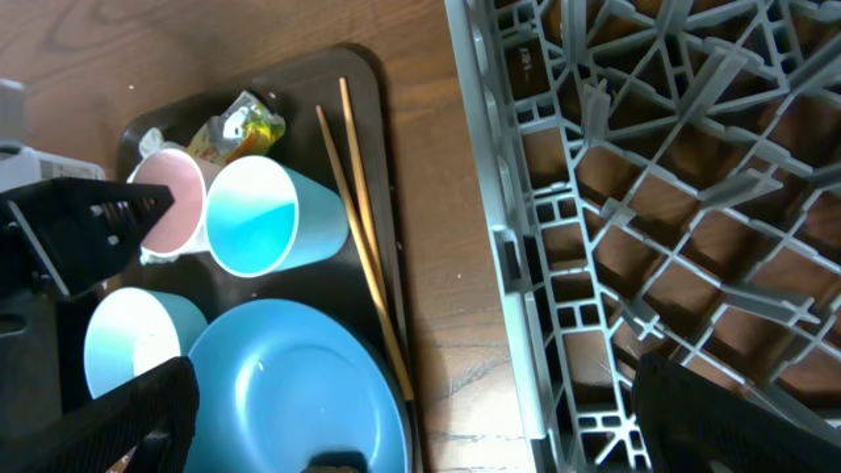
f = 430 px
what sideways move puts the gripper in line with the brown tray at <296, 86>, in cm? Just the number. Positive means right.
-10.5
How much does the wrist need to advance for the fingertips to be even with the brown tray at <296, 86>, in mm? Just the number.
311
